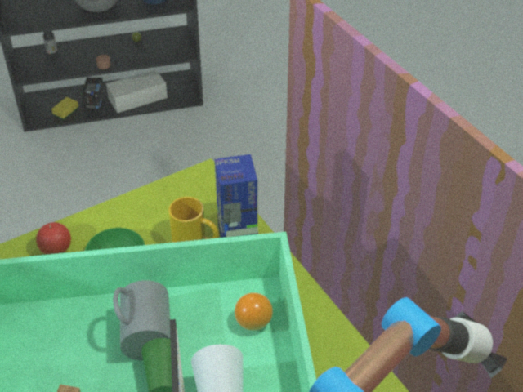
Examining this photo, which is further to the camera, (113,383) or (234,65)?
(234,65)

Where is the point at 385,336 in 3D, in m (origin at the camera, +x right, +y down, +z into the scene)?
(0.166, 0.189, 1.129)

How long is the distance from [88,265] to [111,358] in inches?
7.07

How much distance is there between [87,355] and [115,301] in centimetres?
13.3

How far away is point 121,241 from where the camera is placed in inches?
68.20

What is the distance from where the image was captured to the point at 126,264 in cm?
159.4

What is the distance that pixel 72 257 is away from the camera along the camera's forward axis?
1.561 metres

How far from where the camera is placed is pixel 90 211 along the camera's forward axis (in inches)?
71.24

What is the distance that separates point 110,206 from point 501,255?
32.62 inches

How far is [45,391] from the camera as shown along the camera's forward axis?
1.493 m

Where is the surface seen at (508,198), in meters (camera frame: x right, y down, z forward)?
(0.408, 0.005, 1.390)

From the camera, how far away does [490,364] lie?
1281 mm

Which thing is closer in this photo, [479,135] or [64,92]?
[479,135]

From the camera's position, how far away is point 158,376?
4.743 feet

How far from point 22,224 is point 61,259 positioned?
1.567 meters

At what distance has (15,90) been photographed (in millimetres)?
3256

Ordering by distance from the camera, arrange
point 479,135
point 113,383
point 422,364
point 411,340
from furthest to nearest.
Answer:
point 422,364, point 113,383, point 479,135, point 411,340
